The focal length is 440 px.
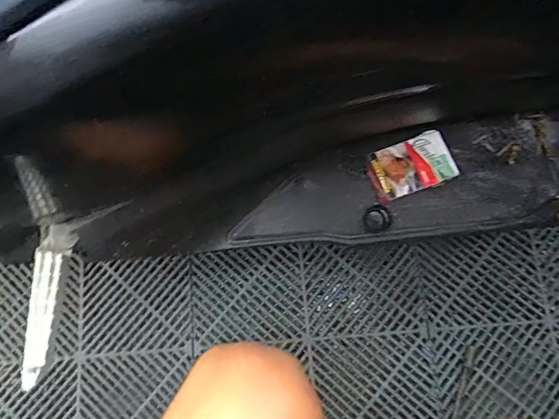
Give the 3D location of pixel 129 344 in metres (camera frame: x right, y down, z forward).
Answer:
(-0.259, 0.233, 0.767)

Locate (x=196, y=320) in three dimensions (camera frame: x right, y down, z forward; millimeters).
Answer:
(-145, 193, 773)

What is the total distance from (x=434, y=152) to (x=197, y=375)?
34.4cm

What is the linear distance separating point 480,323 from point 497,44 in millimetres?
498

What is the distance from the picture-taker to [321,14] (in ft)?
2.368

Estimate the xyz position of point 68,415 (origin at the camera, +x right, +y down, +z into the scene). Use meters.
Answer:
(-0.354, 0.347, 0.745)

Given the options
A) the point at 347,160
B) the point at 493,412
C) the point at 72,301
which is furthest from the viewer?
the point at 72,301

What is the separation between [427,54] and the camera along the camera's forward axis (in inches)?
21.90

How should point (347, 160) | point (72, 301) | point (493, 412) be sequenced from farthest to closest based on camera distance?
point (72, 301), point (493, 412), point (347, 160)

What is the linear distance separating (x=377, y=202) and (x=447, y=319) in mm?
372

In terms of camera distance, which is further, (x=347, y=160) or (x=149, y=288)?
(x=149, y=288)

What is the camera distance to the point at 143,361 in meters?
0.760

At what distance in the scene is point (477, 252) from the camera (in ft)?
2.505

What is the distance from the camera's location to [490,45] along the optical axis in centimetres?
42.9

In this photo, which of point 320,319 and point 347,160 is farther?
point 320,319

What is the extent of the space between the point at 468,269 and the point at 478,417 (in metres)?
0.237

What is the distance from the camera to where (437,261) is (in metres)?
0.764

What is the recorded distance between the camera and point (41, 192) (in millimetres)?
338

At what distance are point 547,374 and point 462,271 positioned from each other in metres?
0.208

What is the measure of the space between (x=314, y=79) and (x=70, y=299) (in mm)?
593

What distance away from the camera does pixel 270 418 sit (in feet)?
0.914

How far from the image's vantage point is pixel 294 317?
766 mm

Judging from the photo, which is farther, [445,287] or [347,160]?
[445,287]
